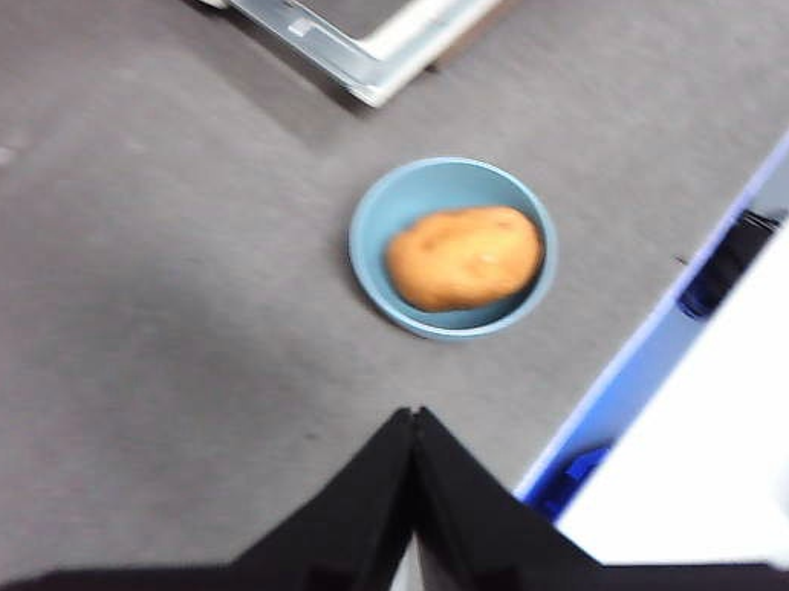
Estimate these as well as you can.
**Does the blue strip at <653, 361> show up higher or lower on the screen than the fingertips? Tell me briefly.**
In the photo, the blue strip at <653, 361> appears higher than the fingertips.

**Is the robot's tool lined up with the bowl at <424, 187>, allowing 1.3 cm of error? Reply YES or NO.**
NO

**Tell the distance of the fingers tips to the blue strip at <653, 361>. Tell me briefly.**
roughly 35.2 cm

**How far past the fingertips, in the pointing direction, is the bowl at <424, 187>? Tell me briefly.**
About 33.7 cm, forward only.

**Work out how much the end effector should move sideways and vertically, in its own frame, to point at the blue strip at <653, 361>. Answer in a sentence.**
Go 15.2 cm to the right and 12.5 cm down.

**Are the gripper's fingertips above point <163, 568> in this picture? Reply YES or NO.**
YES.

